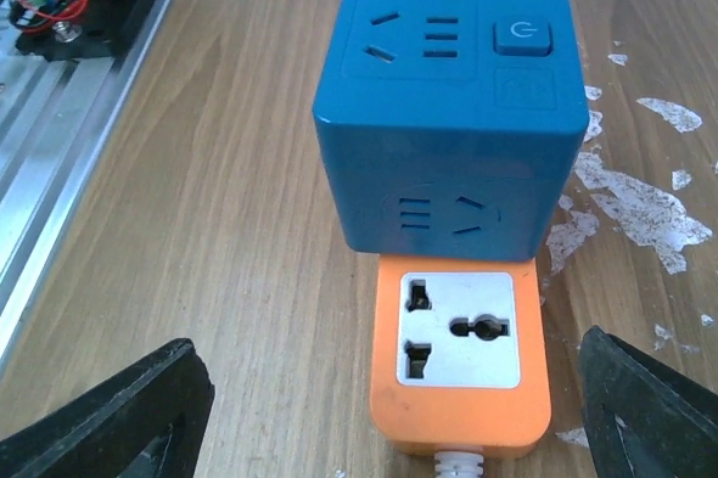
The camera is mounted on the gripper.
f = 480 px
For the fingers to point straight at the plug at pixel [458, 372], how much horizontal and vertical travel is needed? right by 1.8 centimeters, then down by 2.8 centimeters
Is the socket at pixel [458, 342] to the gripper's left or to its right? right
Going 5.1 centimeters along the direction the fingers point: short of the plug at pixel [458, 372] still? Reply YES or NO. NO
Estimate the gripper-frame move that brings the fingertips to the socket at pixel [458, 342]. right by 1.8 centimeters, then down by 2.4 centimeters, then forward by 3.2 centimeters
